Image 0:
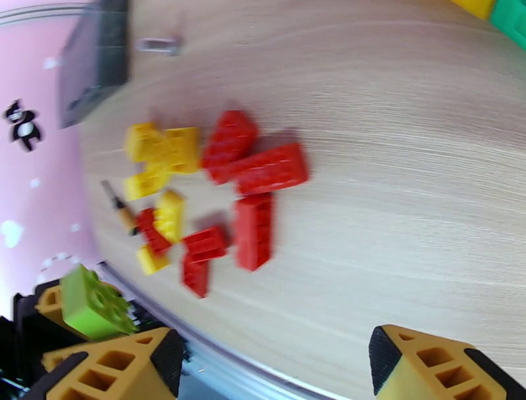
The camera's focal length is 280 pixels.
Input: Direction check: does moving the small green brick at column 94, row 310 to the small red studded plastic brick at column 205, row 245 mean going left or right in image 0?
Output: right
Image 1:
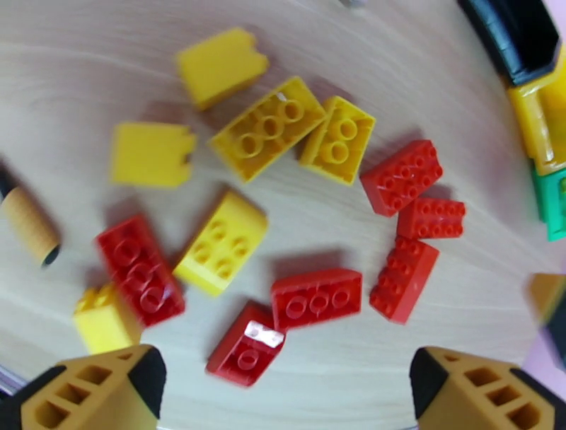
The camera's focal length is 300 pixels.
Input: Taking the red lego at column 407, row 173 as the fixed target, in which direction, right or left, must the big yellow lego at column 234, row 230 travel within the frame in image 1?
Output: right
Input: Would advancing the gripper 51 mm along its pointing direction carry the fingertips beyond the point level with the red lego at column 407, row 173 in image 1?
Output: no
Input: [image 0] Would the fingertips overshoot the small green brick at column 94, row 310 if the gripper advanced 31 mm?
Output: yes
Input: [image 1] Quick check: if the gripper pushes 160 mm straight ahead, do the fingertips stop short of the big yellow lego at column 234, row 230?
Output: no
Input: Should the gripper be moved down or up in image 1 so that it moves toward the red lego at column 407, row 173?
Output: up
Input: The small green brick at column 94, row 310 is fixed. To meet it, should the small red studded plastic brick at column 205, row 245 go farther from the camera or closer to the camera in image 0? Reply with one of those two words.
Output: closer
